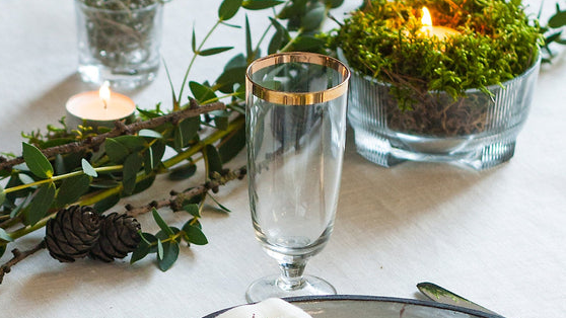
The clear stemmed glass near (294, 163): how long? ~14.7 cm.
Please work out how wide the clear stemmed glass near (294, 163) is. ~5.4 cm.
